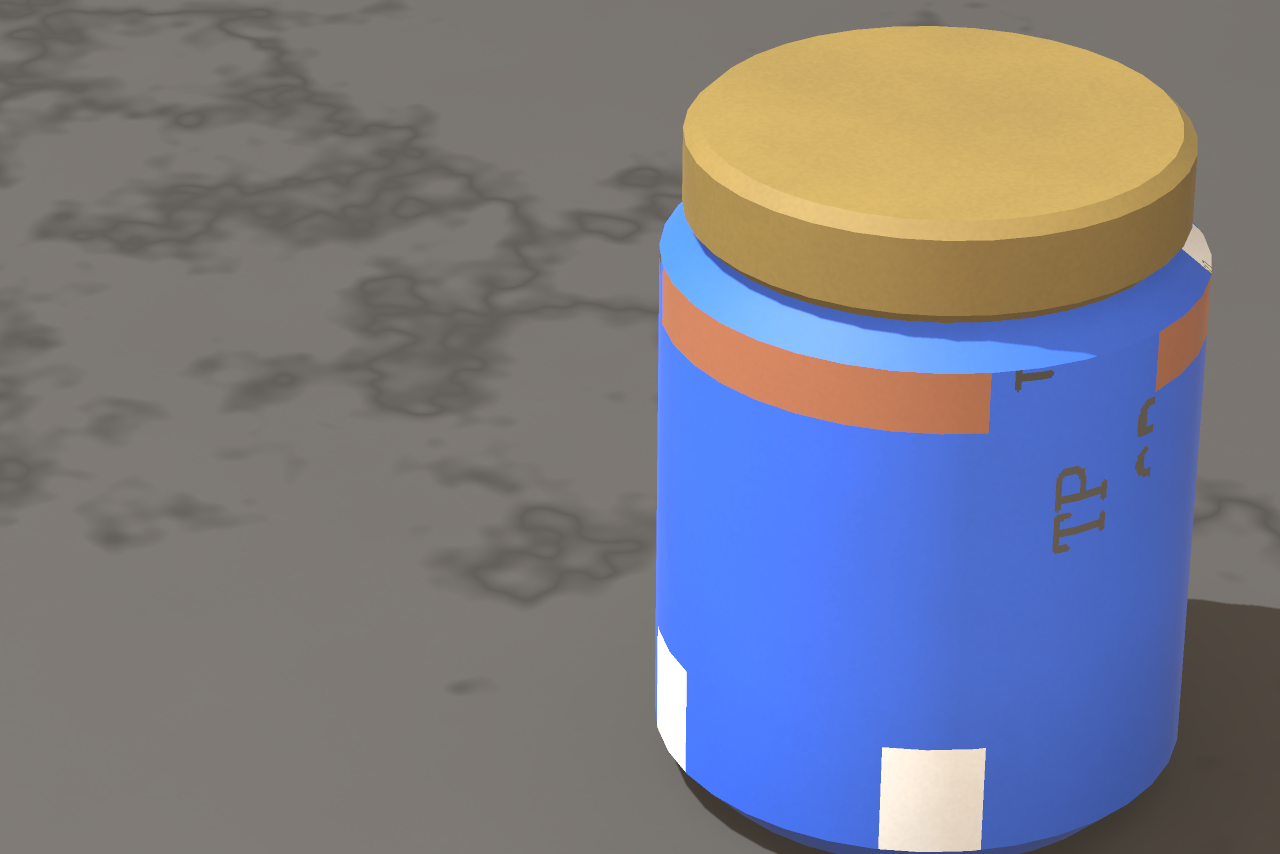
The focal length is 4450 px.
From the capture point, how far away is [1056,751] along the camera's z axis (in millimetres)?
623

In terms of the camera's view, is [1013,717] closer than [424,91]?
Yes

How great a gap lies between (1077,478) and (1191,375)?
0.084 feet

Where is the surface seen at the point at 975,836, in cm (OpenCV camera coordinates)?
(4.7, 5.8, 62.5)

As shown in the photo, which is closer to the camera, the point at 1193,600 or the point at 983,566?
the point at 983,566

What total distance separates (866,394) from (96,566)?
0.544ft

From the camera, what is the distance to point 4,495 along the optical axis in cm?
73.0

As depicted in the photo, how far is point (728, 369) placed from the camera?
606 mm

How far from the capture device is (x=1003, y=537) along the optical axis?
0.604m

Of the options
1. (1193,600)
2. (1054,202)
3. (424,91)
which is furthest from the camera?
(424,91)

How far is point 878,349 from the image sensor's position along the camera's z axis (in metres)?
0.593

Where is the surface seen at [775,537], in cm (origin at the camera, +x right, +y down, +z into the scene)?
(1.9, 1.5, 61.1)

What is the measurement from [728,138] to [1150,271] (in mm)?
60

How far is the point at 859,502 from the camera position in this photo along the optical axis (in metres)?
0.602

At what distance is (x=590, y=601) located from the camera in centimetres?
70.0

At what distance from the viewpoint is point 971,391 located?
1.944ft

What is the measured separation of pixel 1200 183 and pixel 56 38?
0.234 meters
